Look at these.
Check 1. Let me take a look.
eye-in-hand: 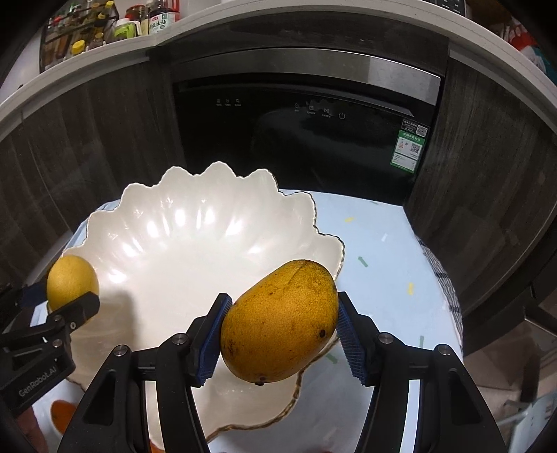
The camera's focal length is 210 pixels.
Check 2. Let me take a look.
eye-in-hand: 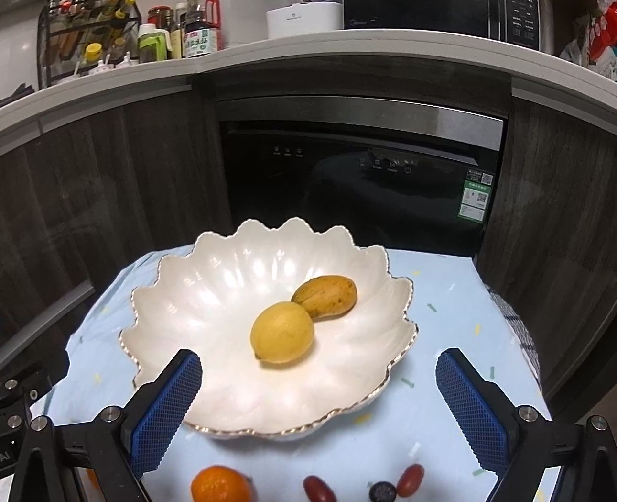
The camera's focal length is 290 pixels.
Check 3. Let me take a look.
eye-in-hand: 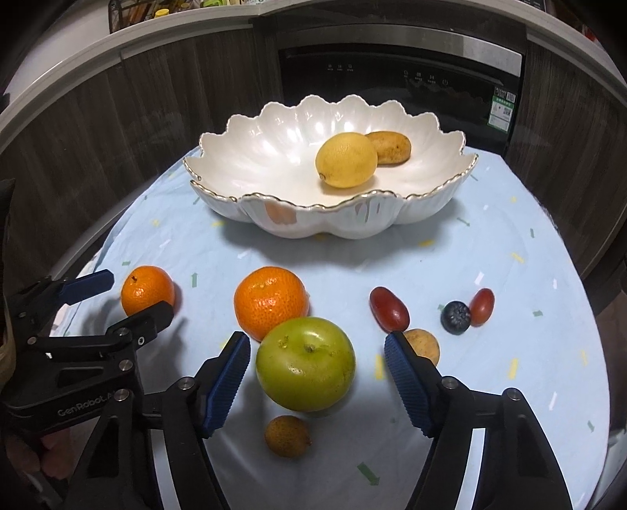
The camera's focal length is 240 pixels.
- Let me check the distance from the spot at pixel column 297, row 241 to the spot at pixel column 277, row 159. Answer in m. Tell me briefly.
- I get 0.151 meters.
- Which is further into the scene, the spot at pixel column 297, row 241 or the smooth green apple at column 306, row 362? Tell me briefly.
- I think the spot at pixel column 297, row 241.
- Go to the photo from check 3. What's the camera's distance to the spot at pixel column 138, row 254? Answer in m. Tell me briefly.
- About 0.202 meters.
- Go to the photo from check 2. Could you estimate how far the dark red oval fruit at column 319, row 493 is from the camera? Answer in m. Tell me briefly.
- Maybe 0.159 meters.
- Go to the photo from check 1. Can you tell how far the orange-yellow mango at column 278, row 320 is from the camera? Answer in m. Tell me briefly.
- Roughly 0.085 meters from the viewpoint.
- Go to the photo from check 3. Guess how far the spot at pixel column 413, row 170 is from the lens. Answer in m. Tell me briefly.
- 0.246 meters.
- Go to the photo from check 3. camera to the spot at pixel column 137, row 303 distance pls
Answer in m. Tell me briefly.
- 0.132 meters from the camera.
